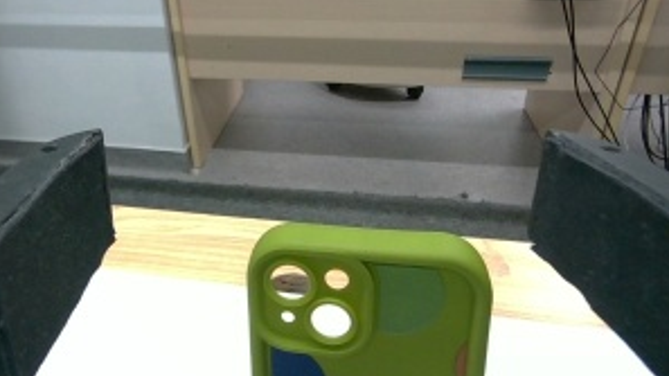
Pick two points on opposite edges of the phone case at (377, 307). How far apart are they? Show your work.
True size ≈ 7.5 cm
Edge pixels: (248, 307), (489, 307)
Apparent size = 489 - 248 = 241 px
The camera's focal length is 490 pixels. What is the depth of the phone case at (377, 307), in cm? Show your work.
Depth = focal length × true size / apparent size = 490 × 7.5 / 241 = 15.2 cm
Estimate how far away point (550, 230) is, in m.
0.094
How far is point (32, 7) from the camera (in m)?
1.431
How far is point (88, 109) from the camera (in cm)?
155.9
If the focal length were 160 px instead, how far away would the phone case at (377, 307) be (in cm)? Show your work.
Depth = focal length × true size / apparent size = 160 × 7.5 / 241 = 5.0 cm
